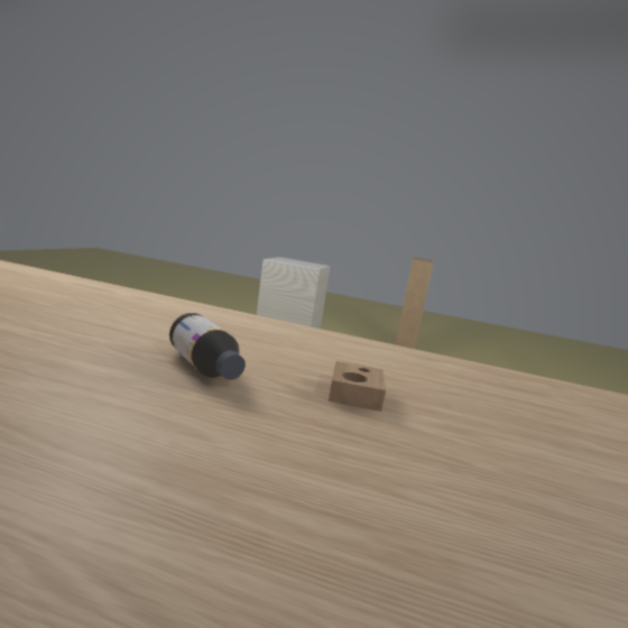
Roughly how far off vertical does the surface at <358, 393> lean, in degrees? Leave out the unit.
0
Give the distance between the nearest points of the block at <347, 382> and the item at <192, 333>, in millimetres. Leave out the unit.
99
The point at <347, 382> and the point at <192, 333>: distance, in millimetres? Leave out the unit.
192
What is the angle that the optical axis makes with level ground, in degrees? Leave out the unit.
13
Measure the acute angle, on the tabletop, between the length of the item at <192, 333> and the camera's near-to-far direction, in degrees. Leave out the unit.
40
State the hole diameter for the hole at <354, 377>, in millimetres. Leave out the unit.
31
